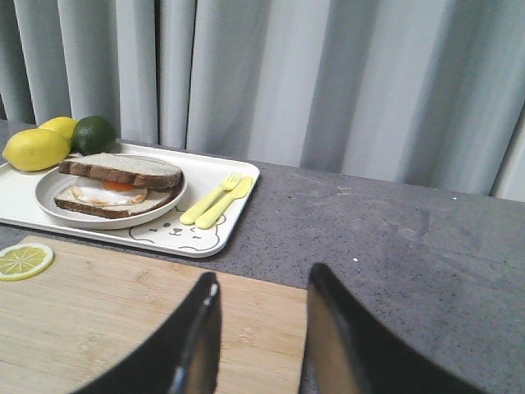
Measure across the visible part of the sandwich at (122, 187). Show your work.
Real span ~ 14.0 cm
Edges: (74, 182), (178, 194)
Apparent span = sqrt((178 - 74)**2 + (194 - 182)**2) = 105 px
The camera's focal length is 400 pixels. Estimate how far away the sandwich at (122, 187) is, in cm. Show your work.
Distance from the camera = focal length * real span / apparent span = 400 * 14.0 / 105 = 53.3 cm
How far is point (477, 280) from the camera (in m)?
0.482
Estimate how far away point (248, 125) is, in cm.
77.8
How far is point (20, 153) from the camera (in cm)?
59.9
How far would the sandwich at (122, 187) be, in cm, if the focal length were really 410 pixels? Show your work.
Distance from the camera = focal length * real span / apparent span = 410 * 14.0 / 105 = 54.7 cm
